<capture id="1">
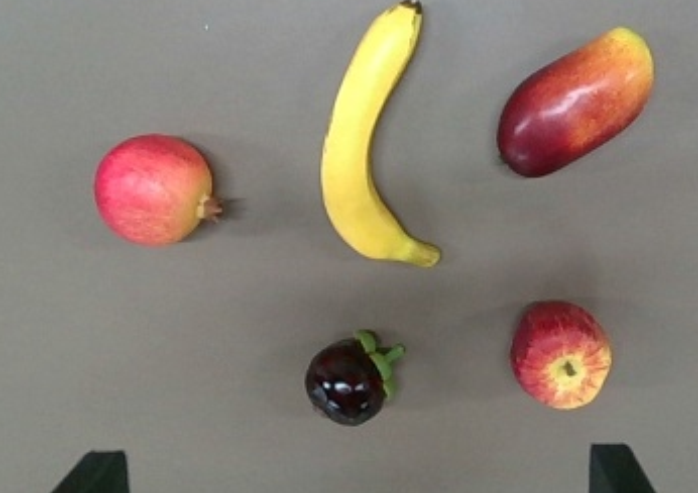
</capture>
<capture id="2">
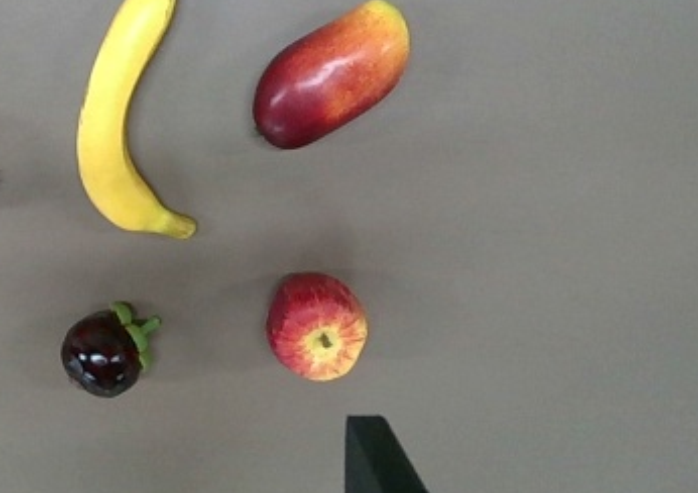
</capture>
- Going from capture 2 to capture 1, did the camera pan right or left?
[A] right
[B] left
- B
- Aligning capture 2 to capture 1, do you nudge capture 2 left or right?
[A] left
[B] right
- B
